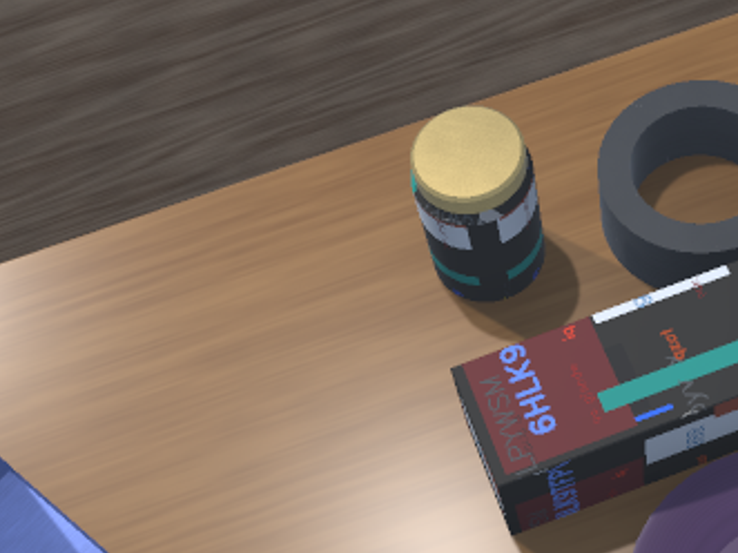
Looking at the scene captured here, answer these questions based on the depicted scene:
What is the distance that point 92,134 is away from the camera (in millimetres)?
1192

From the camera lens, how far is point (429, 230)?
2.588 ft

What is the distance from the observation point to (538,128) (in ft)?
2.914

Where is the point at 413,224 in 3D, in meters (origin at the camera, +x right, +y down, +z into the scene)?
(0.026, -0.031, 0.871)

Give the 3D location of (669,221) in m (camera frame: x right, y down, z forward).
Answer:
(0.161, -0.029, 0.785)

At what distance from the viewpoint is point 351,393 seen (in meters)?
0.823

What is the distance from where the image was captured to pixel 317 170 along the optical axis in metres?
0.902

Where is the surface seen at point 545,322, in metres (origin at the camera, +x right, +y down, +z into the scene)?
(0.098, 0.025, 0.823)

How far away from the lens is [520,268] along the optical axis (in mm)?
809

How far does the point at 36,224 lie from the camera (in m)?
1.266

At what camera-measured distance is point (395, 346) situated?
833mm

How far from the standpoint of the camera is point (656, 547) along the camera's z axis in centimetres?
73.5
